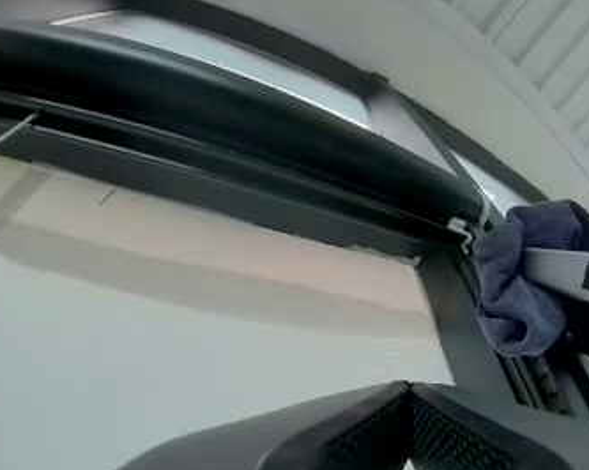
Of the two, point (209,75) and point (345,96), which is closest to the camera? point (209,75)
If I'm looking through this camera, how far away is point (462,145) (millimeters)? 989
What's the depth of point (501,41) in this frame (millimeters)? 851
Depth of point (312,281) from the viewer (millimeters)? 234
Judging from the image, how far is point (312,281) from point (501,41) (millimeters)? 1444
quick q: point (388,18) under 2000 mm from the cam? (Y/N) Y.
